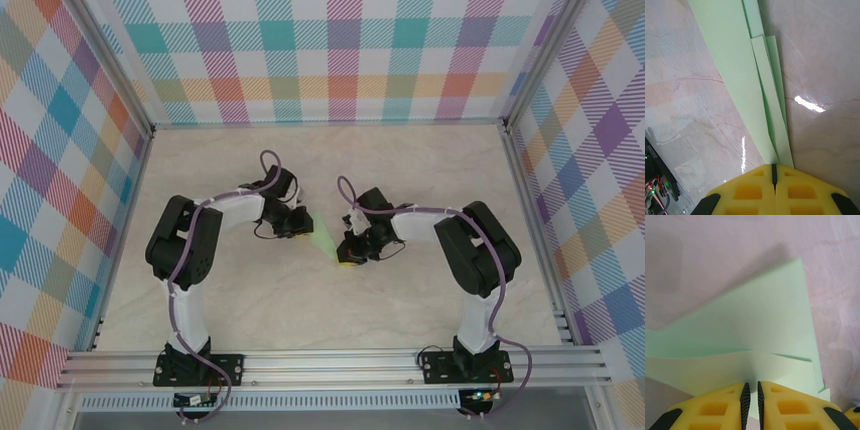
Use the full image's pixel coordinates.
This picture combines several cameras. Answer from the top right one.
Query: Measure how far the dark circuit board near column 649, row 166 is from the gripper's fingertips. Give it in centimetres. Format: JSON
Result: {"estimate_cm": 38.6}
